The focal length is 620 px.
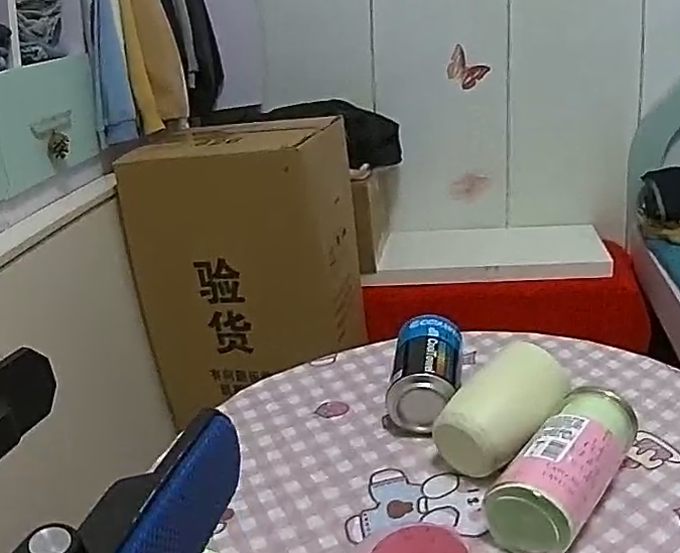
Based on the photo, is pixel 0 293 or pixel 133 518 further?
pixel 0 293

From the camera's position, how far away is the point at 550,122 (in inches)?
67.37

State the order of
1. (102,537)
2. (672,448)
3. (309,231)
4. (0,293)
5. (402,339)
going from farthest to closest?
(309,231)
(0,293)
(402,339)
(672,448)
(102,537)

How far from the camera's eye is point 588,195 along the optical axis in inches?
69.83

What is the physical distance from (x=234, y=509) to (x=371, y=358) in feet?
0.825

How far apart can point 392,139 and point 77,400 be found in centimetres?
106.5

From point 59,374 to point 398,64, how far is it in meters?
1.239

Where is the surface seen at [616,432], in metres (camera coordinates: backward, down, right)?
(-0.414, 0.118, 0.198)

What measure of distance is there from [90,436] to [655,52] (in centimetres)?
176.4

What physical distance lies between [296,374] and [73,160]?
2.952ft

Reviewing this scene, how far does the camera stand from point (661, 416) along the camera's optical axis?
0.497 m

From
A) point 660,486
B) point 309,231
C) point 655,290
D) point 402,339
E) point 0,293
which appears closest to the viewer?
point 660,486

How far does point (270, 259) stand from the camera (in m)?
1.249

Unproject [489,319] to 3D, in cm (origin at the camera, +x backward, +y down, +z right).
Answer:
(-157.4, 11.3, 38.2)

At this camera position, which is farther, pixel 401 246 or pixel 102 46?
pixel 401 246

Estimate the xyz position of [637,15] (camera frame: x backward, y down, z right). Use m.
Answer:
(-1.525, -0.756, 0.828)

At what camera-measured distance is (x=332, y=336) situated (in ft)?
4.333

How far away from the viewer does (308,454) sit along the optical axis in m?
0.537

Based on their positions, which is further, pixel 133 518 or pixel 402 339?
pixel 402 339

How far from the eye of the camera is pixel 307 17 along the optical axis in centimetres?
172.8

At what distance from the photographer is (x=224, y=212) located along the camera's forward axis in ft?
4.007

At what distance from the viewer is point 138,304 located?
1380 mm

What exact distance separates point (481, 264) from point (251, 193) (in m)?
0.713
